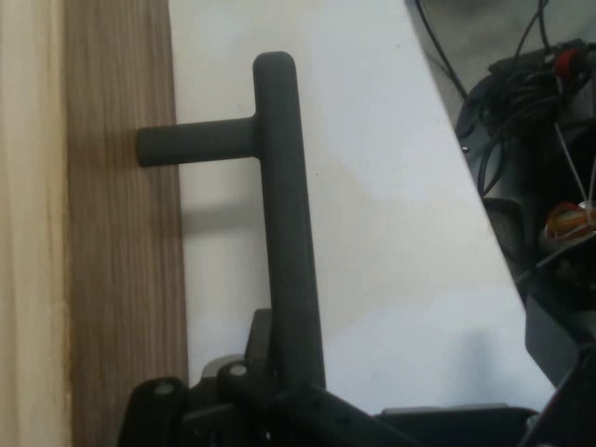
Is it the case that the point at (369, 266) lies farther from the camera than the black handle at (283, 214)? Write 1 for yes and 0 for no. 1
The point at (246, 103) and the point at (229, 389): which of them is farther from the lens? The point at (246, 103).
For this image, determine the depth of the point at (344, 386). Around 23.2 cm.
Is the point at (281, 85) less than 30 cm from the camera? Write 1 for yes and 0 for no. 1
